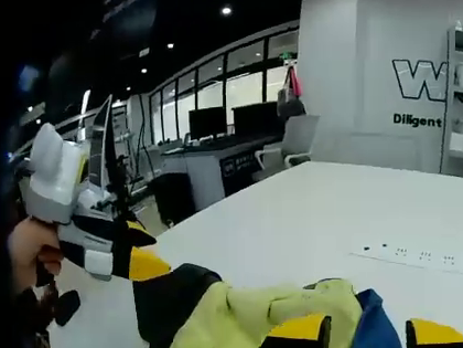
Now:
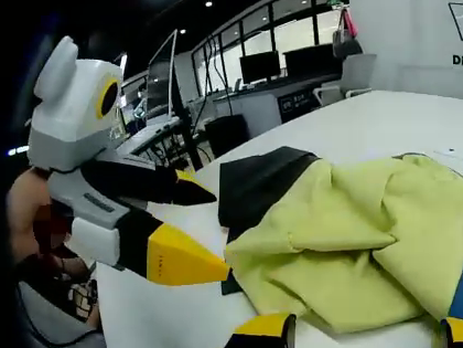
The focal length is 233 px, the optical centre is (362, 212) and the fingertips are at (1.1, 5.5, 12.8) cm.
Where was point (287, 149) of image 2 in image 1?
[191, 267]
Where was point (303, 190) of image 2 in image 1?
[203, 315]
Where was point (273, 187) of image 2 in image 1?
[179, 309]
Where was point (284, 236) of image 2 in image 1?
out of view
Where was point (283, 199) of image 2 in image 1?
[187, 324]
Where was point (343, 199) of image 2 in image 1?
[236, 326]
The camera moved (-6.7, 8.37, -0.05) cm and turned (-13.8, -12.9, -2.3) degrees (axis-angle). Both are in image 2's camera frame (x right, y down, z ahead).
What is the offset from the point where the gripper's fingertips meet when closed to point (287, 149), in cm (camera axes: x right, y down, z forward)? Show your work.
Same point in image 1: (191, 267)
Lens distortion: too large to triangulate
Depth by eye ≈ 28.2 cm
Right of the camera ≈ -9.8 cm
Down from the camera ≈ -8.1 cm
Offset = (right, down, depth) − fingertips = (-9.8, -8.1, 28.2) − (1.1, 5.5, 12.8) = (-10.9, -13.6, 15.4) cm
Is that point where the fingertips would close? no
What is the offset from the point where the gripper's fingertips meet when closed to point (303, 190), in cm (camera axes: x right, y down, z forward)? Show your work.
Same point in image 1: (203, 315)
Lens distortion: too large to triangulate
Depth by eye ≈ 26.3 cm
Right of the camera ≈ -6.9 cm
Down from the camera ≈ -2.5 cm
Offset = (right, down, depth) − fingertips = (-6.9, -2.5, 26.3) − (1.1, 5.5, 12.8) = (-8.0, -8.0, 13.5) cm
Is that point where the fingertips would close? no
